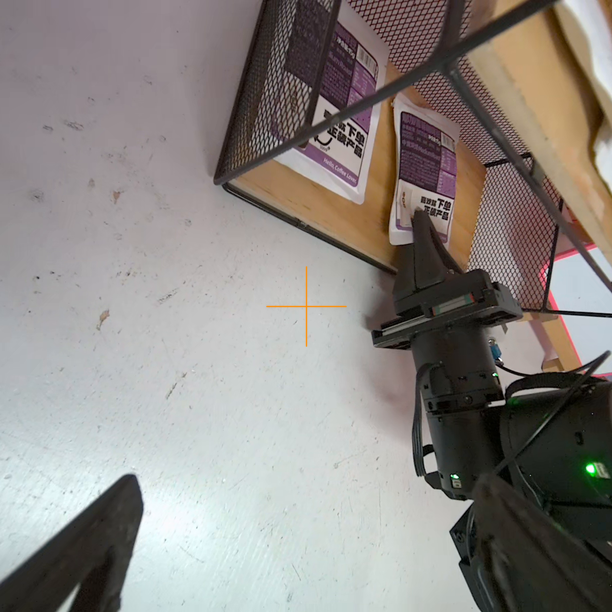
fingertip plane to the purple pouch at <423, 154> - 268 millimetres
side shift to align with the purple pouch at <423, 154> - Right 106 millimetres
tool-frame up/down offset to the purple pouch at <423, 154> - Up 60 millimetres
